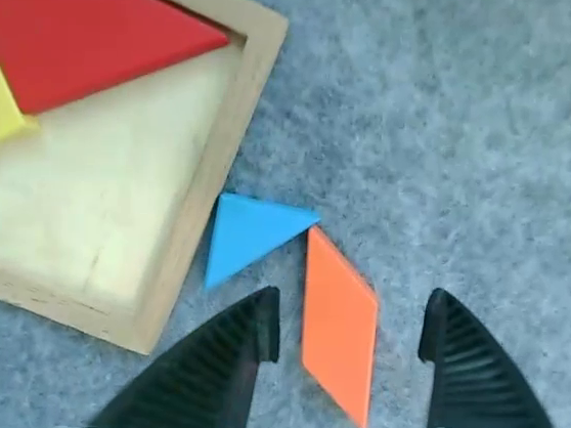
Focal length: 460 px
What's the depth of the light blue triangle at (245, 236) in this frame?
a: 669mm
b: 250mm
c: 409mm
d: 153mm
d
Range to the red triangle at (83, 29)?
a: 265mm
b: 491mm
c: 143mm
d: 910mm
c
Give the depth of point (474, 6) relative to the camera.
a: 82mm
b: 147mm
b
Estimate depth: point (11, 323).
a: 168mm
b: 313mm
a
i need the depth for point (94, 114)
a: 404mm
b: 153mm
c: 249mm
b
Estimate the distance from the camera to point (27, 395).
a: 58mm
b: 172mm
c: 100mm
b
From the camera, how far is point (482, 165)?
a: 295mm
b: 560mm
c: 155mm
c
The light blue triangle at (245, 236) to the red triangle at (83, 29), how far?
a: 79mm
b: 119mm
a
